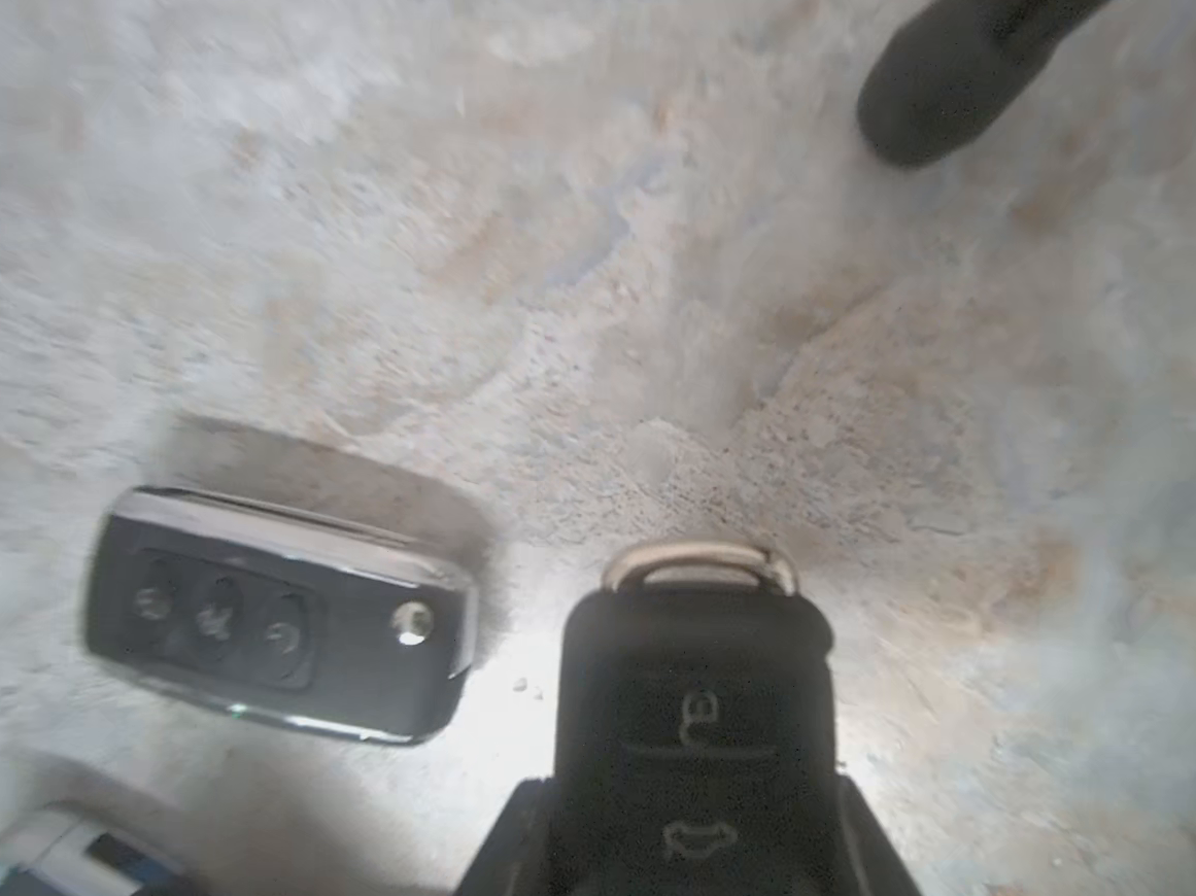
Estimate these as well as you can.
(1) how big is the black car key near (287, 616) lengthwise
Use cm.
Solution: Around 7.0 cm
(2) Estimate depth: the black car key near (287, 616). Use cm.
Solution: Around 12.4 cm
